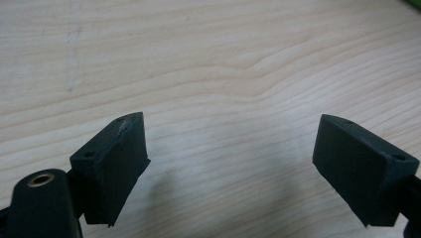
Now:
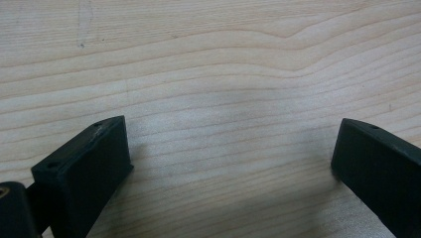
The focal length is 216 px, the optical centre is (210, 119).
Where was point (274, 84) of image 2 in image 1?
[238, 109]
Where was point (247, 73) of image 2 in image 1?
[214, 102]
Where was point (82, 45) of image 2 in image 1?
[70, 90]
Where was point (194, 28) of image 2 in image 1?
[167, 67]
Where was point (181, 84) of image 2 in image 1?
[157, 116]
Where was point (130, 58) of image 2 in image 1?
[113, 97]
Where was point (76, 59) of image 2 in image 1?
[65, 103]
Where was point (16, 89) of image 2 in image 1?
[11, 134]
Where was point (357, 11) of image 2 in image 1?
[305, 41]
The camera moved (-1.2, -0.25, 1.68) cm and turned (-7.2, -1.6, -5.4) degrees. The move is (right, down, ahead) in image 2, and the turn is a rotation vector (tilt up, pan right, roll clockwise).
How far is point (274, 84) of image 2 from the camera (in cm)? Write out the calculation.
Match in image 1: (238, 109)
Lens distortion: small
Without the rotation = (238, 109) rotated by (7.2, 1.6, 5.4) degrees = (247, 84)
Disparity in x = 247 − 274 = -27 px
Pixels from centre = 247 − 210 = 37 px
Depth = (focal length × move right − pixels from centre × move ahead) ÷ disparity = (216 × (-1.2) − 37 × 1.68) ÷ (-27) = (-259.2 − 62.16) ÷ (-27) = -321.36 ÷ (-27) = 11.9 cm
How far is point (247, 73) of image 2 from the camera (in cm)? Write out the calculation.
Match in image 1: (214, 102)
Lens distortion: small
Without the rotation = (214, 102) rotated by (7.2, 1.6, 5.4) degrees = (223, 75)
Disparity in x = 223 − 247 = -24 px
Pixels from centre = 223 − 210 = 13 px
Depth = (focal length × move right − pixels from centre × move ahead) ÷ disparity = (216 × (-1.2) − 13 × 1.68) ÷ (-24) = (-259.2 − 21.84) ÷ (-24) = -281.04 ÷ (-24) = 11.7 cm
